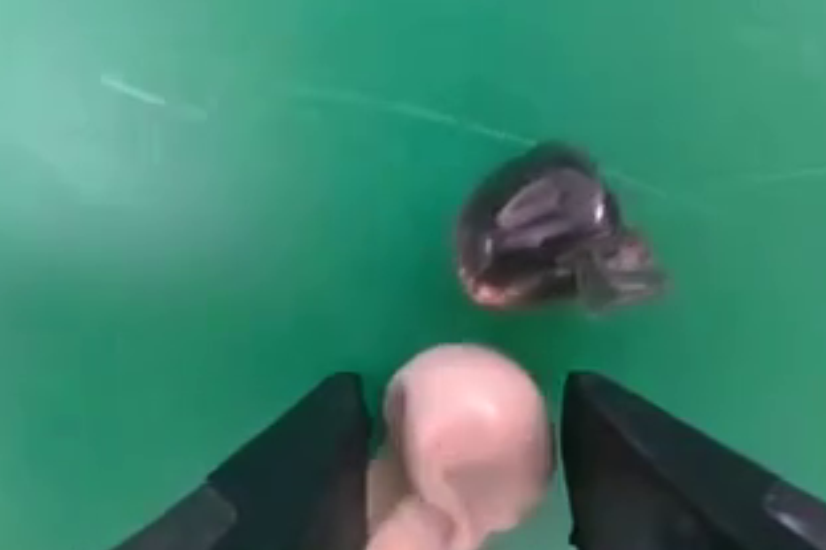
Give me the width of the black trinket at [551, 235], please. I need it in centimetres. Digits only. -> 2.1
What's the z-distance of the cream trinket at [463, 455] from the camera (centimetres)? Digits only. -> 10.0
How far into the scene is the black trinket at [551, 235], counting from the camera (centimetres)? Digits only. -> 10.1
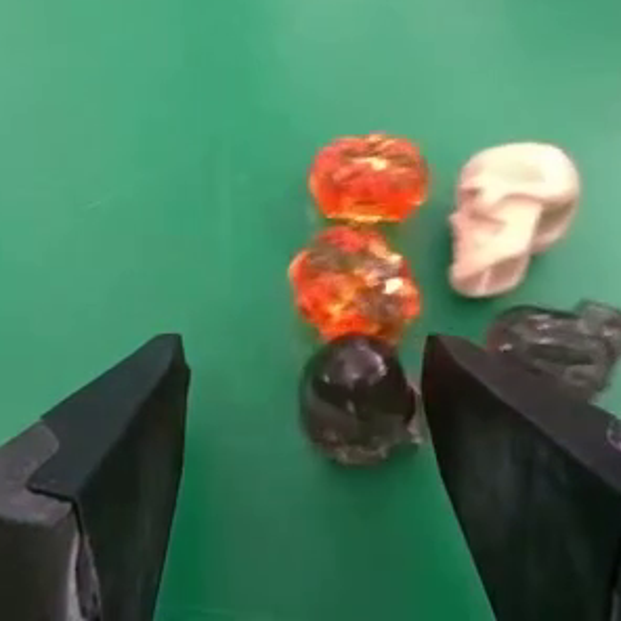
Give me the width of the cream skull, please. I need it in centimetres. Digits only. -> 2.2
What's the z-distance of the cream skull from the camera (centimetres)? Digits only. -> 12.1
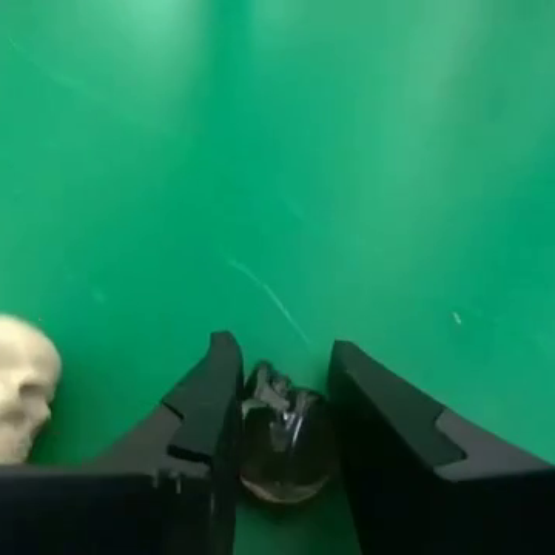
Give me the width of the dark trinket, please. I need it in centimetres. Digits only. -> 1.6
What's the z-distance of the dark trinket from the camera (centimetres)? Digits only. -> 8.7
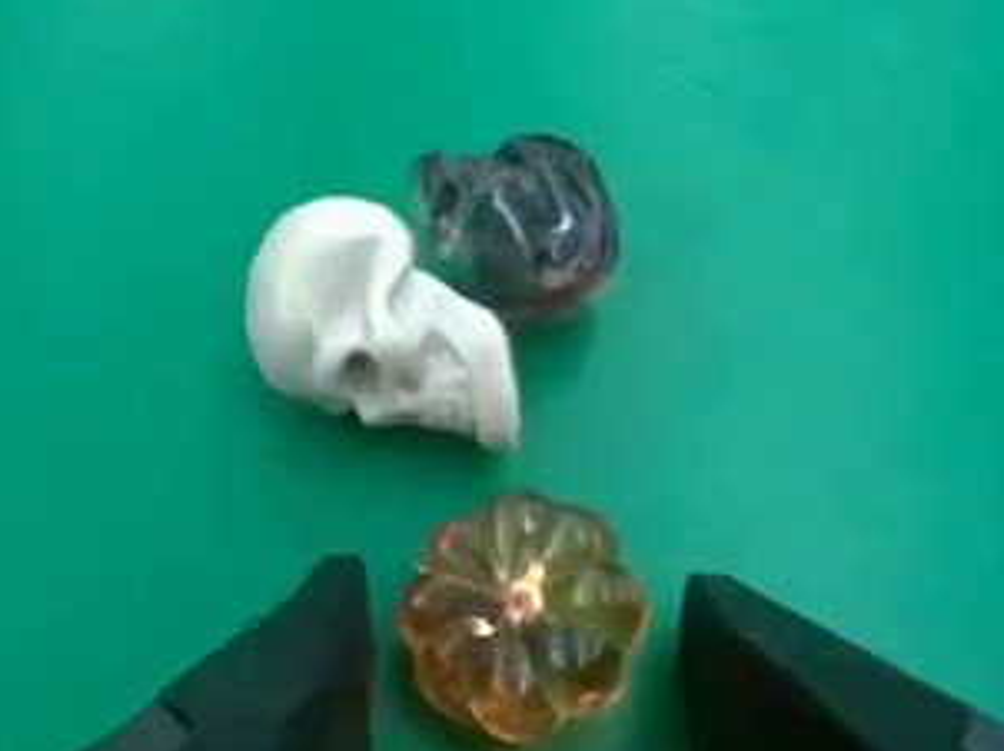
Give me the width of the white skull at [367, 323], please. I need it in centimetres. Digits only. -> 2.8
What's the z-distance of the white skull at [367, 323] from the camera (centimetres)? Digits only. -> 11.1
